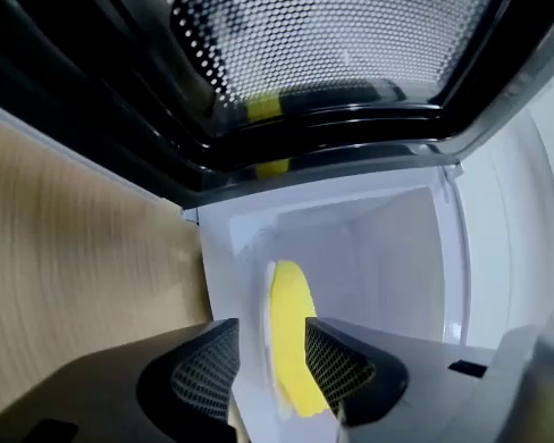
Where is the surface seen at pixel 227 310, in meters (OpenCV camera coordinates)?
(-0.040, 0.072, 0.125)

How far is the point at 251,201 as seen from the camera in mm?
123

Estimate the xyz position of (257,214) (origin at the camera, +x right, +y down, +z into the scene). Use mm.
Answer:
(-15, -6, 125)

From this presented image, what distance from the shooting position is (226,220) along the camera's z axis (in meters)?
0.124

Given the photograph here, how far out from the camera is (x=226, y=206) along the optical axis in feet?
0.409

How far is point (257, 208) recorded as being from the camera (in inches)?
4.84

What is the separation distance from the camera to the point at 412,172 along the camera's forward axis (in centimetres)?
10.6

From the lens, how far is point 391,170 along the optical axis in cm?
10.6

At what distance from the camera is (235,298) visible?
12.7 cm

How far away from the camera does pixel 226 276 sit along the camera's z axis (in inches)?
4.88

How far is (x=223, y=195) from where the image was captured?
4.38 inches
